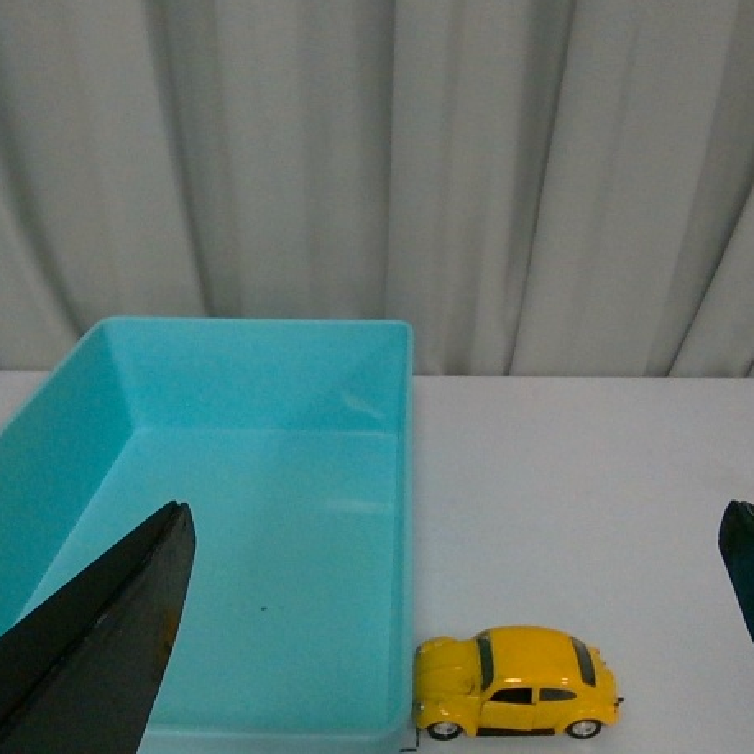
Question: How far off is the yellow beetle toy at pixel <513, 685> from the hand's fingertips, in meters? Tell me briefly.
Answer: It's 0.251 m.

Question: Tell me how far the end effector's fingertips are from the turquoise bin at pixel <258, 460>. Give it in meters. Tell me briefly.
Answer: Around 0.439 m, I'd say.

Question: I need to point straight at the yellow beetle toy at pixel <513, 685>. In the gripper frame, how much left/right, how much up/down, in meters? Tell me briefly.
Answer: Shift 0.051 m right and 0.216 m down.

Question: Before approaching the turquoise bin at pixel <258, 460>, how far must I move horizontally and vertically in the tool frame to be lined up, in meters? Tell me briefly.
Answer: You'd move 0.112 m left and 0.255 m down.

